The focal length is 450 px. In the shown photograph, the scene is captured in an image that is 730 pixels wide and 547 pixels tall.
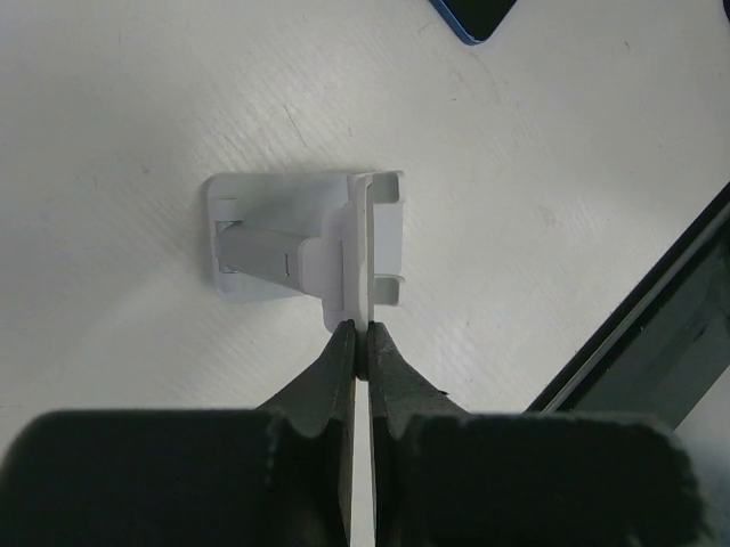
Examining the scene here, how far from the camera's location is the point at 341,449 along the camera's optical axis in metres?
0.073

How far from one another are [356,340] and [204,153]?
14.3 centimetres

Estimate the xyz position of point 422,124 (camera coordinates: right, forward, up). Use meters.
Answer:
(0.032, 0.263, 0.092)

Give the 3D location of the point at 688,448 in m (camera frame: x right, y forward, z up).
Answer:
(0.328, 0.453, -0.172)

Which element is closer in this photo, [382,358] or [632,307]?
[382,358]

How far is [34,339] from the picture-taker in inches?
8.30

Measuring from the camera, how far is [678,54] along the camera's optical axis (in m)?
0.330

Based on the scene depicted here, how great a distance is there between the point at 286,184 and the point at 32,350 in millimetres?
147

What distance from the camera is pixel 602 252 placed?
34.7 cm

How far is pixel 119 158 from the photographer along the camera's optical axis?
0.207 m

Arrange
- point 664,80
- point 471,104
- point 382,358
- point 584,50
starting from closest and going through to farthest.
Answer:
point 382,358
point 471,104
point 584,50
point 664,80

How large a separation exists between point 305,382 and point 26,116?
7.47 inches

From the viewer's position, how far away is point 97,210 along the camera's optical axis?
20.9 centimetres

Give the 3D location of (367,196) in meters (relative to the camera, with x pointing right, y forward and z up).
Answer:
(0.000, 0.133, 0.025)

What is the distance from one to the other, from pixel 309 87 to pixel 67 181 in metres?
0.124

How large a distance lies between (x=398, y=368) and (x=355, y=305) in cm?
4.1

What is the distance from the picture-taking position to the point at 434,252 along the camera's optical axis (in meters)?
0.286

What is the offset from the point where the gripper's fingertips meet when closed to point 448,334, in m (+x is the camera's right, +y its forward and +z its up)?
(0.057, 0.156, -0.020)

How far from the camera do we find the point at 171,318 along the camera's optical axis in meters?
0.233

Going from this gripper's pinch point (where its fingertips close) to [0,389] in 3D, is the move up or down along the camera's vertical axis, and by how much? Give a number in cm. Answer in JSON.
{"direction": "down", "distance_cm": 3.4}

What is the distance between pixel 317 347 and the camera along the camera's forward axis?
0.270m

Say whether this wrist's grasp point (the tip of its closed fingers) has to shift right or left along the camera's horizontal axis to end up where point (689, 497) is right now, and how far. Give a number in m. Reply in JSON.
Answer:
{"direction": "right", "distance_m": 0.024}

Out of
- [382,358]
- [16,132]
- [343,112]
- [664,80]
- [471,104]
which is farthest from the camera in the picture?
[664,80]

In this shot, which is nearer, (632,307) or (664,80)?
(664,80)

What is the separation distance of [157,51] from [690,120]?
0.383 metres

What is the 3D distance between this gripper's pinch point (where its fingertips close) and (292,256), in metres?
0.043

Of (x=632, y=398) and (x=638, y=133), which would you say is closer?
(x=638, y=133)
